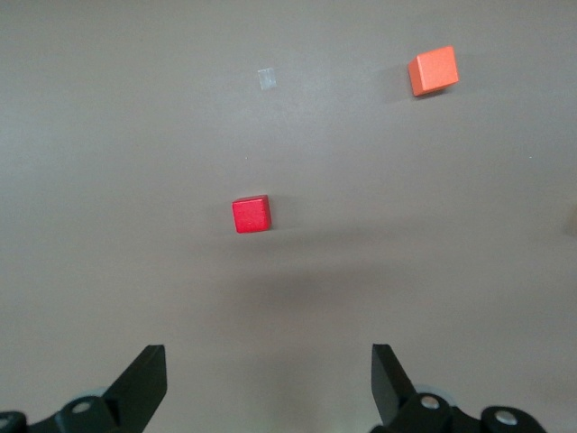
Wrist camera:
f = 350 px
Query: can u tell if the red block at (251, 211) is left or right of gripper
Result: Left.
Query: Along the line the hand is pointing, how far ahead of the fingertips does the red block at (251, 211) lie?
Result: 37.3 cm.
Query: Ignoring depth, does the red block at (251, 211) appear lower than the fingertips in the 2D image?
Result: No.
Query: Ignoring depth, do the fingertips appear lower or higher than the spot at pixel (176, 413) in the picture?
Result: Higher.
